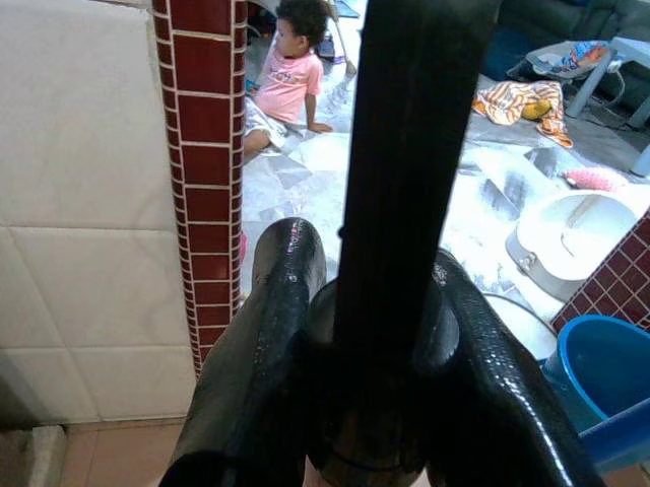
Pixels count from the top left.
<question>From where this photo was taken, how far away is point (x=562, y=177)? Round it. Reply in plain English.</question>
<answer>Around 165 cm.</answer>
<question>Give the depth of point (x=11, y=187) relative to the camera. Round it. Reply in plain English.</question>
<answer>The depth is 41 cm.</answer>
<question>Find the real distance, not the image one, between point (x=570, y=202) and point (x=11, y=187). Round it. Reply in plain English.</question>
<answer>Around 135 cm.</answer>
